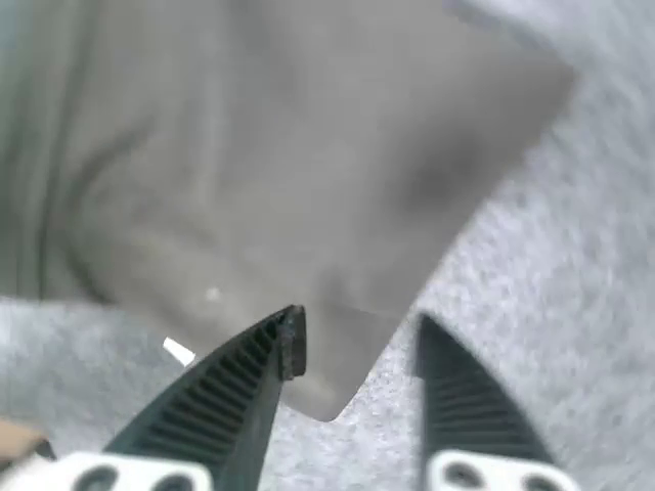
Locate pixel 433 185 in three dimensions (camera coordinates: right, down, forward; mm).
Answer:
(46, -24, 192)

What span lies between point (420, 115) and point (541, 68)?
4.7cm

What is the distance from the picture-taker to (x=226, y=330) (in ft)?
0.732

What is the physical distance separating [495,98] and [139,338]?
0.191 metres

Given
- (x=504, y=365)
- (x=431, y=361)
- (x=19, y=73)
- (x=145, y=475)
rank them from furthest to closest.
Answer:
(x=504, y=365)
(x=19, y=73)
(x=431, y=361)
(x=145, y=475)

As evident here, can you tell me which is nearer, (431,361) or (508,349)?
(431,361)

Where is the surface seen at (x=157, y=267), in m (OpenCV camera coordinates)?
(-0.075, 0.011, 0.209)

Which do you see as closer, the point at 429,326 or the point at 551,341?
the point at 429,326

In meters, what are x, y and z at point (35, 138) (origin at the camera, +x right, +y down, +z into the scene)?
(-0.118, -0.043, 0.191)

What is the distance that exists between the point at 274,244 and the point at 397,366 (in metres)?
0.086

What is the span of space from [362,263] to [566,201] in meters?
0.088

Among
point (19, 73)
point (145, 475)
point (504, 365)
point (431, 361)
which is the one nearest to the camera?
point (145, 475)

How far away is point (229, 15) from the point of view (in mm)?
173

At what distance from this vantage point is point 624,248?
0.651 ft

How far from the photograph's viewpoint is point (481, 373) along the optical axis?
10.1 cm

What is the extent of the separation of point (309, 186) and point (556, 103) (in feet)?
0.331

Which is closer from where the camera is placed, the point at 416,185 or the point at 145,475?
the point at 145,475

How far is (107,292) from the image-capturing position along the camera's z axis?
0.214m

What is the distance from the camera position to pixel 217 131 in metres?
0.188

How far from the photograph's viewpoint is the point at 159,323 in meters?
0.221

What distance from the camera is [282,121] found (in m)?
0.185

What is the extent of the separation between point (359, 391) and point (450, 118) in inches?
5.44

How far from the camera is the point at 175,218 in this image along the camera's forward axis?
7.96 inches
